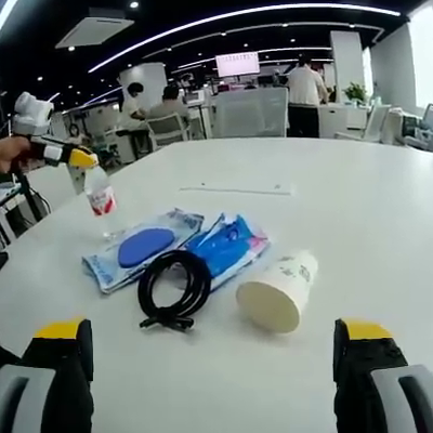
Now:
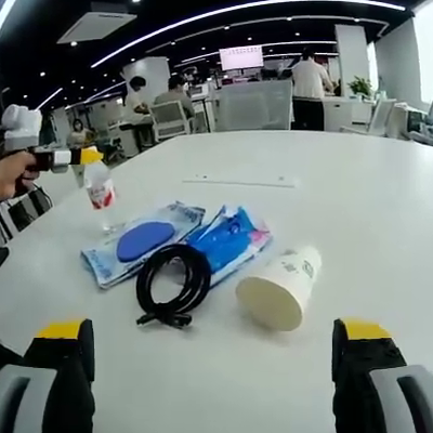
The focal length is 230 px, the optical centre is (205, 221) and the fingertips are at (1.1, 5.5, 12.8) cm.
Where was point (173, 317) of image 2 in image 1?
[175, 321]
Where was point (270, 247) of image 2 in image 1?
[267, 253]
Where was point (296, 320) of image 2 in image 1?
[293, 323]
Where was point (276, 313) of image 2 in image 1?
[275, 316]
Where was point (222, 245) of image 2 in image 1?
[221, 251]
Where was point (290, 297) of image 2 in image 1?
[289, 301]
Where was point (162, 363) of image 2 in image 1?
[165, 364]
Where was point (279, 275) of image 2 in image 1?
[278, 279]
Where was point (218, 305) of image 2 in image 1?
[218, 309]
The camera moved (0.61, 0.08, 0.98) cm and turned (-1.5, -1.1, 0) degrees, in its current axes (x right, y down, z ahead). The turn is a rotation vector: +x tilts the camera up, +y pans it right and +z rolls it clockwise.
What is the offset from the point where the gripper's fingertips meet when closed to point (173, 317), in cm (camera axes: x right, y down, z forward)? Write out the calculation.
Same point in image 1: (175, 321)
Lens distortion: small
Corrected for the turn = (175, 321) rotated by (1.5, 1.1, 0) degrees = (180, 314)
Shift in x = 180 - 173 = 7 px, too small to triangulate
Depth by eye ~ 25.0 cm
Right of the camera ~ -3.7 cm
Down from the camera ~ 11.2 cm
From the fingertips = (right, down, depth) - fingertips = (-3.7, 11.2, 25.0) - (1.1, 5.5, 12.8) = (-4.8, 5.7, 12.2) cm
Is that point where the fingertips would close? no
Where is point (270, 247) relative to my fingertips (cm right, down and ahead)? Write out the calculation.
Same point in image 1: (267, 253)
Lens distortion: small
Corrected for the turn = (267, 253) rotated by (1.5, 1.1, 0) degrees = (272, 247)
Shift in x = 272 - 270 = 2 px, too small to triangulate
Depth by eye ~ 33.8 cm
Right of the camera ~ 9.8 cm
Down from the camera ~ 3.9 cm
From the fingertips = (right, down, depth) - fingertips = (9.8, 3.9, 33.8) - (1.1, 5.5, 12.8) = (8.7, -1.6, 21.0) cm
Is that point where the fingertips would close? no
